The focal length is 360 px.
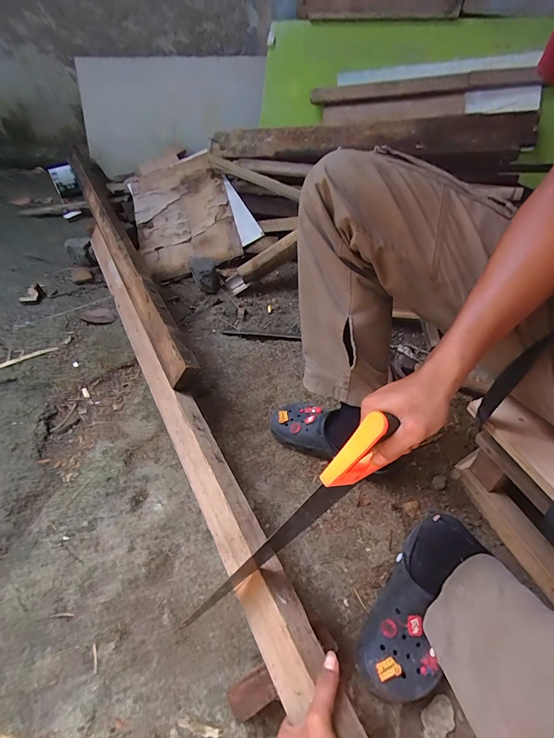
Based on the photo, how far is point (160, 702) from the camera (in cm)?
47.9

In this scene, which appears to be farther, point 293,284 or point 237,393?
point 293,284

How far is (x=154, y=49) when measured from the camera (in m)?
1.272

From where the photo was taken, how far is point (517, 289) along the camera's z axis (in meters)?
0.357

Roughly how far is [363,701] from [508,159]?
1.327 meters

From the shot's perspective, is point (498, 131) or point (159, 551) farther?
point (498, 131)

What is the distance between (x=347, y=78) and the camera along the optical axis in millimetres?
1157

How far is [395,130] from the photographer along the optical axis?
45.87 inches

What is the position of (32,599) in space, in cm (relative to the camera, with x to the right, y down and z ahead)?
(-39.1, 36.8, 56.7)

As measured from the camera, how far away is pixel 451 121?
111.9 centimetres

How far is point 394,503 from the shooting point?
2.131 ft

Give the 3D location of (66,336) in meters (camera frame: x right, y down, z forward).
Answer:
(-0.580, -0.089, 0.980)

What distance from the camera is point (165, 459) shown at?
2.355 feet

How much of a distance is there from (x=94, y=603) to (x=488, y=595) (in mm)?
561

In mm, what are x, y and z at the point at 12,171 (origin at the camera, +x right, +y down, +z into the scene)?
(-1235, -922, 1659)

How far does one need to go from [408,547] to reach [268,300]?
73.5 cm

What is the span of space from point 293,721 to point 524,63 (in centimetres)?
164.0

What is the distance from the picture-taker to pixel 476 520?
645 millimetres

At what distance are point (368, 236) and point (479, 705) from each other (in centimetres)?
51.3

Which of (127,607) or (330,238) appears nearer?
(330,238)

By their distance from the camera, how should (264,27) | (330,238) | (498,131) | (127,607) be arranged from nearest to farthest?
(330,238) < (127,607) < (498,131) < (264,27)

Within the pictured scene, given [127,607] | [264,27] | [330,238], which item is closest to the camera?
[330,238]

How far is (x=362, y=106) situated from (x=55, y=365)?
4.001 ft
